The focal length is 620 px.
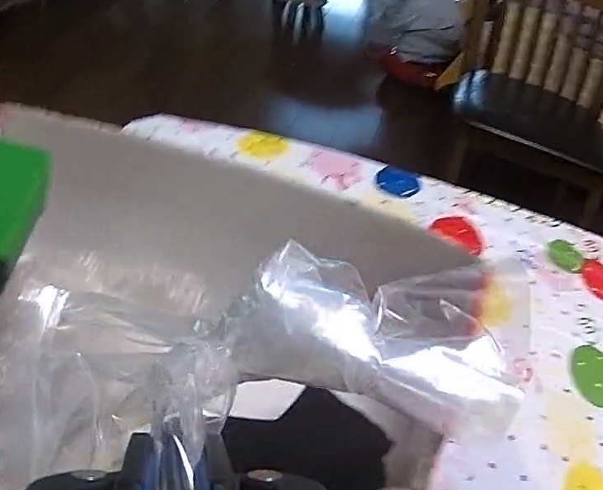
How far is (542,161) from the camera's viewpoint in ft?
4.412

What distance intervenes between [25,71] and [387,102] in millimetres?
1418

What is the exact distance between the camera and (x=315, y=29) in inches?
113.30

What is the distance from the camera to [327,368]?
0.485ft

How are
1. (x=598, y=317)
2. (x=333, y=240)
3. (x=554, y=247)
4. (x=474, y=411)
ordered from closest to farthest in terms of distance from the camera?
(x=474, y=411)
(x=333, y=240)
(x=598, y=317)
(x=554, y=247)

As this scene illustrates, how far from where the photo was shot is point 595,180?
51.75 inches

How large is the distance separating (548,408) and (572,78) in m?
1.486

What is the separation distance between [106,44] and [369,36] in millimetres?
1154

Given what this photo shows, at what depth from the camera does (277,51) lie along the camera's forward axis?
2.586 meters

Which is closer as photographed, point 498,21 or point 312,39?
point 498,21

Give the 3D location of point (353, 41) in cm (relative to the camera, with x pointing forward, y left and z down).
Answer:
(280.1, -26.7, -95.0)

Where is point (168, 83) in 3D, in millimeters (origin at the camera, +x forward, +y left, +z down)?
(2227, 477, -611)

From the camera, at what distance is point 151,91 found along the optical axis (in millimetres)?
2168

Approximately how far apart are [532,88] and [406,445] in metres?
1.557

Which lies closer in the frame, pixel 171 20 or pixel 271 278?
pixel 271 278

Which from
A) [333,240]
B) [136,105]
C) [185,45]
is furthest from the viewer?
[185,45]

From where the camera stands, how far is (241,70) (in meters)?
2.390

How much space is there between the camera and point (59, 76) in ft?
7.228

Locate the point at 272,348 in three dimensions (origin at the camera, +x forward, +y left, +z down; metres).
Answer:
(0.150, 0.007, 0.025)

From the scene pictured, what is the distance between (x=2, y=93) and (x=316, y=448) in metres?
2.210

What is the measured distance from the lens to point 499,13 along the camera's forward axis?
5.134 ft

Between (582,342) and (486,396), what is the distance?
285mm
